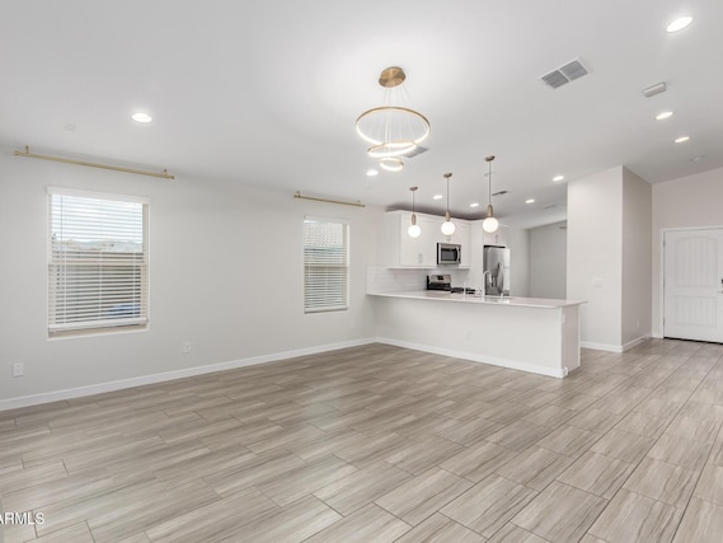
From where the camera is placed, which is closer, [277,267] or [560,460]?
[560,460]

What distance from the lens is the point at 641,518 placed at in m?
2.07

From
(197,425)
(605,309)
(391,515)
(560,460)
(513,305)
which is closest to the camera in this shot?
(391,515)

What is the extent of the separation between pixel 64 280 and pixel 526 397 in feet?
16.3

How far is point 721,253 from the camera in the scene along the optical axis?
6647 mm

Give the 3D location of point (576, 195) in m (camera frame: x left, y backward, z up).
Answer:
(-3.71, -6.62, 1.32)

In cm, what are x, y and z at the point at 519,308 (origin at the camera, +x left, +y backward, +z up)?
(-212, -514, -49)

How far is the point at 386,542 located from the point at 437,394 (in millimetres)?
2340

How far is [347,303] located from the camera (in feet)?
21.8

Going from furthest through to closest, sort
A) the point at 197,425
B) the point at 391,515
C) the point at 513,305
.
the point at 513,305, the point at 197,425, the point at 391,515

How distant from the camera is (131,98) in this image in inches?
115

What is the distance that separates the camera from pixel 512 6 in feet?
7.46

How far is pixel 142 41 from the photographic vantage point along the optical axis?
2293 mm

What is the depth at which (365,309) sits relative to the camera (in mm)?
6930

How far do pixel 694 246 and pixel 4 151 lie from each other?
9986mm

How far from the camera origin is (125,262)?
432 cm

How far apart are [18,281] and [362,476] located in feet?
12.3

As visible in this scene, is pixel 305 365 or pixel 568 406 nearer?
pixel 568 406

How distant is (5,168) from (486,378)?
552cm

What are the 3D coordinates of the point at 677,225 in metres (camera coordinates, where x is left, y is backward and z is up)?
(-5.88, -7.12, 0.85)

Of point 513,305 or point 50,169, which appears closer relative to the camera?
point 50,169

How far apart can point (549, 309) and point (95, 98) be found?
5098 mm

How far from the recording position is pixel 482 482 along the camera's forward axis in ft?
7.92
